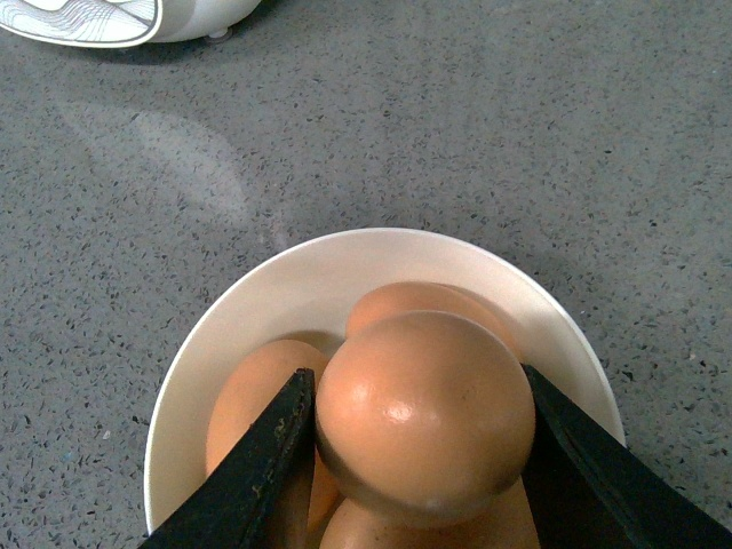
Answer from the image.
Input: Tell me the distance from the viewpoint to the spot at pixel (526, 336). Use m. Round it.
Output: 0.13 metres
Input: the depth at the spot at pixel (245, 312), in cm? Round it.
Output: 14 centimetres
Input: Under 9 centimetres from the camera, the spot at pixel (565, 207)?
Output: No
